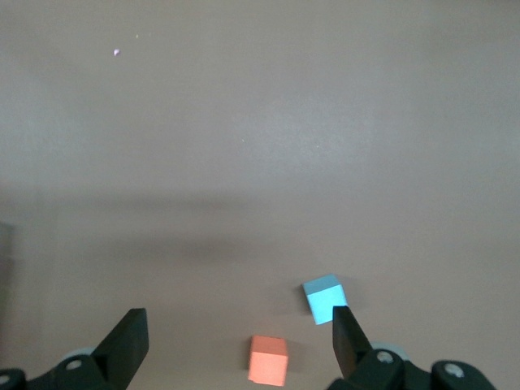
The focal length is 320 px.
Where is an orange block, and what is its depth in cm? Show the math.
Location: (270, 357)
Opposite edges: (250, 358), (287, 363)
Span in pixels = sqrt((287 - 250)^2 + (363 - 358)^2) = 37 px
Physical span: about 6.7 cm
Distance from the camera = focal length * physical span / span in pixels = 320 * 6.7 / 37 = 57.9 cm
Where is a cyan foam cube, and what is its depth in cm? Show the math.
Location: (323, 292)
Opposite edges: (309, 304), (343, 292)
Span in pixels = sqrt((343 - 309)^2 + (304 - 292)^2) = 36 px
Physical span: about 6.3 cm
Distance from the camera = focal length * physical span / span in pixels = 320 * 6.3 / 36 = 56.0 cm
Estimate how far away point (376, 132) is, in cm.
57.7
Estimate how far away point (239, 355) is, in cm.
61.7
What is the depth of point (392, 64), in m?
0.566
